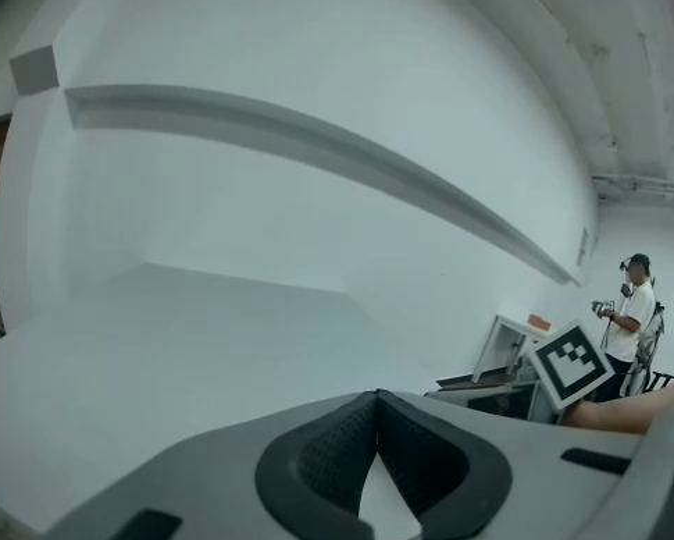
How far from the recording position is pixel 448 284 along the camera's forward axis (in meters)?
1.359

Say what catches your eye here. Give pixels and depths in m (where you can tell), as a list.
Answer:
- person (633, 313)
- small white table (489, 348): 1.660 m

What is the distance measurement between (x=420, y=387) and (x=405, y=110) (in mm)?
1163

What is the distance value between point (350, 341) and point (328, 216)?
0.654 meters

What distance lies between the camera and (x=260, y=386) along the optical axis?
1.190 feet

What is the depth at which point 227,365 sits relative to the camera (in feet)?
1.304

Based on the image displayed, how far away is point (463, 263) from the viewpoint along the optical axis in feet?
4.465

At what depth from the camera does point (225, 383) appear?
0.346 meters

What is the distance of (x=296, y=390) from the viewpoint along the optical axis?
37.2 centimetres

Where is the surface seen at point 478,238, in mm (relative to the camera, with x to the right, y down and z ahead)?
(1049, -254, 1354)

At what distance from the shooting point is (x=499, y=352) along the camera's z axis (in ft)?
5.991

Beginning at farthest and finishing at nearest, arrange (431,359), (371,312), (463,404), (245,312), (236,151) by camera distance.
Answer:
1. (431,359)
2. (371,312)
3. (236,151)
4. (245,312)
5. (463,404)

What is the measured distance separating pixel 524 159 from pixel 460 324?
1457 mm

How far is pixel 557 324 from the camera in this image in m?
2.378

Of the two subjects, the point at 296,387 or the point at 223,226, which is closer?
the point at 296,387

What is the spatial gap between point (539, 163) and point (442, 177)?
50.13 inches

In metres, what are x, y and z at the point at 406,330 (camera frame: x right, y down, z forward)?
(0.469, 0.414, 1.339)

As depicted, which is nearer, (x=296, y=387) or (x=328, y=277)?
(x=296, y=387)
